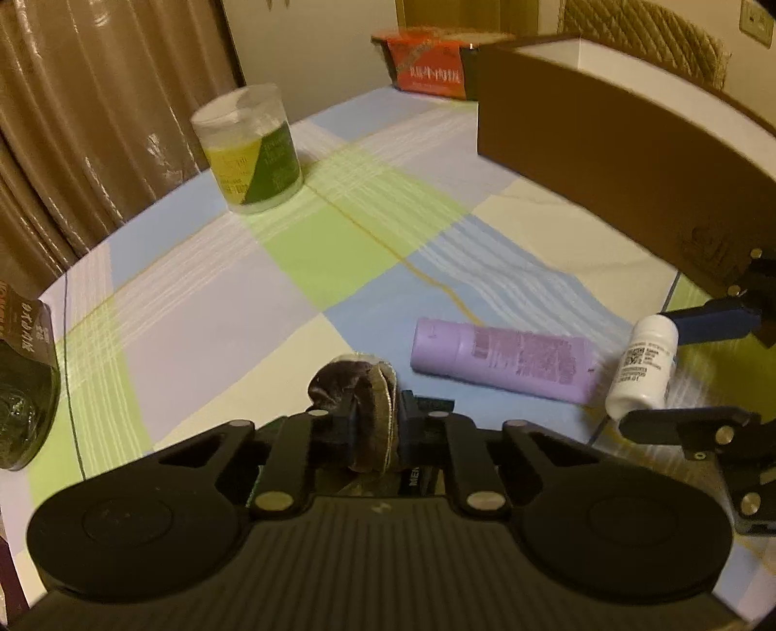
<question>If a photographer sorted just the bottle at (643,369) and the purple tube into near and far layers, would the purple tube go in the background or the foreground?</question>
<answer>the background</answer>
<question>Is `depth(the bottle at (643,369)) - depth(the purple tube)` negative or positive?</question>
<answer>negative</answer>
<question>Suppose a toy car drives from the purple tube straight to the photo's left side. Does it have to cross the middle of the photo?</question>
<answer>yes</answer>
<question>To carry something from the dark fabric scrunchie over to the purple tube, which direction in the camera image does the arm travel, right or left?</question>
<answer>right</answer>
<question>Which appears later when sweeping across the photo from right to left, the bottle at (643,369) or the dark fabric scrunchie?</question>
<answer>the dark fabric scrunchie</answer>
